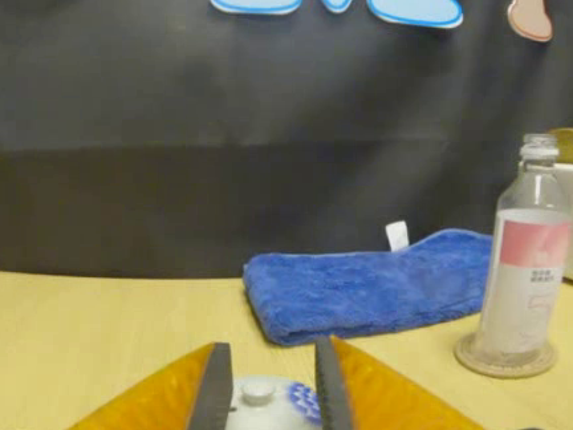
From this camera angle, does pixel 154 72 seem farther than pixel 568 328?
Yes

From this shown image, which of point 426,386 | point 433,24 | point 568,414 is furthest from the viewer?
point 433,24

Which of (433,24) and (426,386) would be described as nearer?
(426,386)

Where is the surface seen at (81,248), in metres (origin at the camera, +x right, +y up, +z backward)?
(-0.266, -0.057, -0.510)

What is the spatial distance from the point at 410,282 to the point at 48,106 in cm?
49.9

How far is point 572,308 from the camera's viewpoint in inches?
16.02

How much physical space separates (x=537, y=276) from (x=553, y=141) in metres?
0.117

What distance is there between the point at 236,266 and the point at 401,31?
445 millimetres

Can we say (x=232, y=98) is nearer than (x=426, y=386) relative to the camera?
No

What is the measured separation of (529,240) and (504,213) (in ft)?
0.106

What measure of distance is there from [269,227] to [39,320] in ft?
1.049

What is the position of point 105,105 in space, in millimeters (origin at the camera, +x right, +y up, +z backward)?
(-225, 149, -474)

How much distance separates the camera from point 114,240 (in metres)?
0.518

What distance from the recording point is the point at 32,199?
1.557ft

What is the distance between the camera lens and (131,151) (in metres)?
0.495

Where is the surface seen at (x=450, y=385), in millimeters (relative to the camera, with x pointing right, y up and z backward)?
(130, -158, -298)

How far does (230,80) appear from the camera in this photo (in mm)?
510

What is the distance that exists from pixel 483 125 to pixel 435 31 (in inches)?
7.24

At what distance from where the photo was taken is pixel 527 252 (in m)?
0.278

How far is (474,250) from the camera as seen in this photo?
0.555m

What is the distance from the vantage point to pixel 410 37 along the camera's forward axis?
21.65 inches

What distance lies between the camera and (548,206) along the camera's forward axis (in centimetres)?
27.1

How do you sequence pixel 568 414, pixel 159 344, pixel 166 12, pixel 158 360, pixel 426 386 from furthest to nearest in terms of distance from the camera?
pixel 166 12
pixel 159 344
pixel 158 360
pixel 426 386
pixel 568 414
